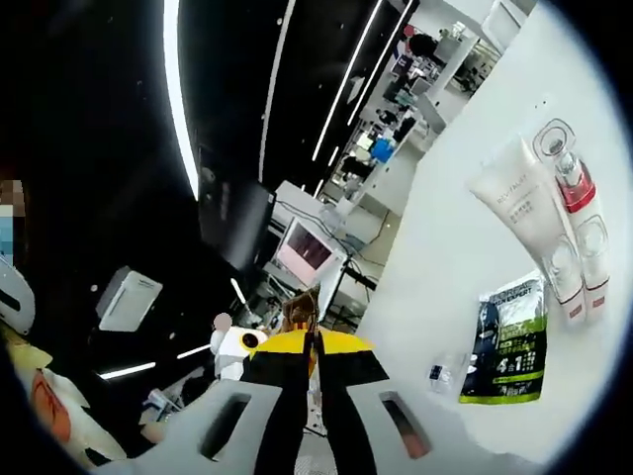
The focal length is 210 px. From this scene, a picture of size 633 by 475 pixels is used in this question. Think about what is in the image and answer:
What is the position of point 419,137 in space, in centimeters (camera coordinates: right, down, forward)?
(149.0, -141.7, 241.4)

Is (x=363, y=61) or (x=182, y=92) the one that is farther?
(x=363, y=61)

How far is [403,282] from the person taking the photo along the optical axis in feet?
1.689

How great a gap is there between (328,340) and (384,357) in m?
0.375

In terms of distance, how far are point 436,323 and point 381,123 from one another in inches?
229.18

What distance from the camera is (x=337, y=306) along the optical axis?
2.228m

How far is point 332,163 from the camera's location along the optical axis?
5.631 m

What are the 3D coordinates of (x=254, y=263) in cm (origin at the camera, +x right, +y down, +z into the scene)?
(-27.3, 11.8, 94.6)

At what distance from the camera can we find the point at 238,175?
2.036 ft

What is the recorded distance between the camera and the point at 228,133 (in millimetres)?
2513

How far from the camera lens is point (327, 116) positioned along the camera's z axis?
455.7 cm

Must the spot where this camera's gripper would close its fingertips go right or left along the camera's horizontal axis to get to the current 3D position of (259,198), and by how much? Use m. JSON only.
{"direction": "left", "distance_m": 0.179}

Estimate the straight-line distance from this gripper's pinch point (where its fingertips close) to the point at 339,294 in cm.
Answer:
211.0

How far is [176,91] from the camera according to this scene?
109.7 centimetres

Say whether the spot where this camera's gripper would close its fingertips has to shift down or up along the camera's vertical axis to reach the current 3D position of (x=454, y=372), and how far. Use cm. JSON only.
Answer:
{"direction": "down", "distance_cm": 12.8}

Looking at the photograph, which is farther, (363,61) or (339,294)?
(363,61)

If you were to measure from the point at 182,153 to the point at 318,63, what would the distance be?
9.995 ft

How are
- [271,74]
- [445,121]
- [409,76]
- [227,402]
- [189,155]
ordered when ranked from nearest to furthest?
[227,402], [445,121], [189,155], [271,74], [409,76]

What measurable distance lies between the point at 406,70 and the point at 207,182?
4991 mm

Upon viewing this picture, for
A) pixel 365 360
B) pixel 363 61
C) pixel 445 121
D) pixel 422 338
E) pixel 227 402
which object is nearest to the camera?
pixel 227 402

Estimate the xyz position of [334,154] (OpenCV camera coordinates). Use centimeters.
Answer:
(60.9, -236.6, 560.2)

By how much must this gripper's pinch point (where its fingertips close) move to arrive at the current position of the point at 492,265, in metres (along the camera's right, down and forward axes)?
(0.273, -0.012, 0.113)

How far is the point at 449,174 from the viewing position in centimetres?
56.5

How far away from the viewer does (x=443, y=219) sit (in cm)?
48.1

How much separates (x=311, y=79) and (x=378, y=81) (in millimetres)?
2481

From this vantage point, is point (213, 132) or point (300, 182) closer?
point (213, 132)

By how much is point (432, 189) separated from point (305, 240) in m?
0.520
